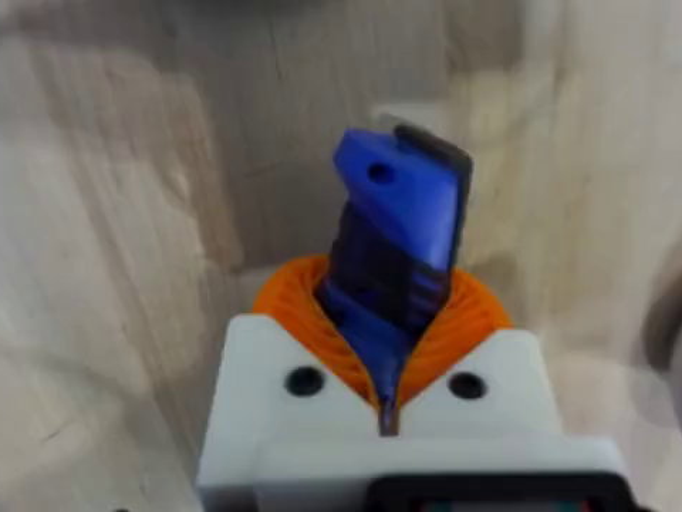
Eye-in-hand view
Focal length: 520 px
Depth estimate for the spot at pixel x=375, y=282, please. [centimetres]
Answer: Around 16.6 centimetres.
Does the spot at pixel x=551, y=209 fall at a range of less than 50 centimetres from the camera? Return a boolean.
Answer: True
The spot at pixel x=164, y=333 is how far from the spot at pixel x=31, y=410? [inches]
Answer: The distance is about 2.5 inches.
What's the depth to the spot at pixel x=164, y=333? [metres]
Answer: Maybe 0.220 metres.
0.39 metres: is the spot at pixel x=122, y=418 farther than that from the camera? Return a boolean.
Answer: False
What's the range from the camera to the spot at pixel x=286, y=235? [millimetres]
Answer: It's about 211 millimetres away.
